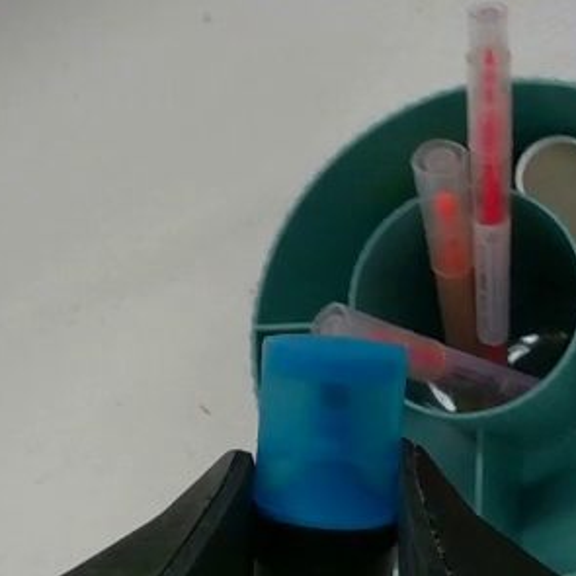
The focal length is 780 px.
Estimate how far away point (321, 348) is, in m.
0.13
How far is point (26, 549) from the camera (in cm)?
37.8
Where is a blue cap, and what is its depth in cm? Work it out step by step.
Pixel: (332, 389)
Edges: (324, 527), (336, 338)
Apparent size = sqrt((336 - 324)**2 + (527 - 338)**2) = 189 px
Physical size ~ 3.2 cm
Depth = focal length * physical size / apparent size = 780 * 3.2 / 189 = 13.2 cm
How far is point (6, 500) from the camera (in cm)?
38.8
